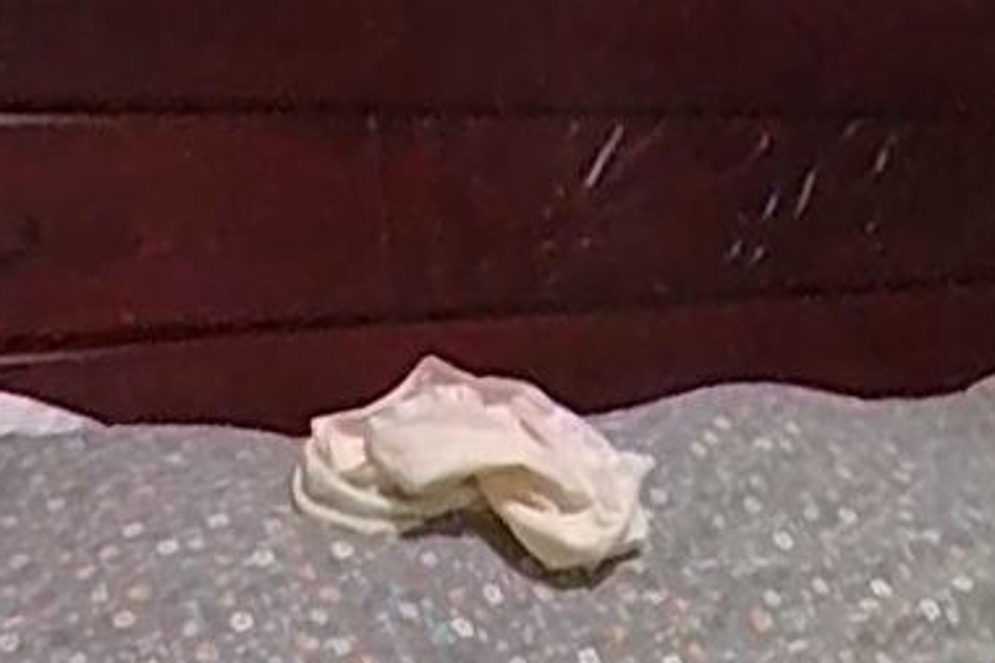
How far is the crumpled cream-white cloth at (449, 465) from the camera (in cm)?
88.0
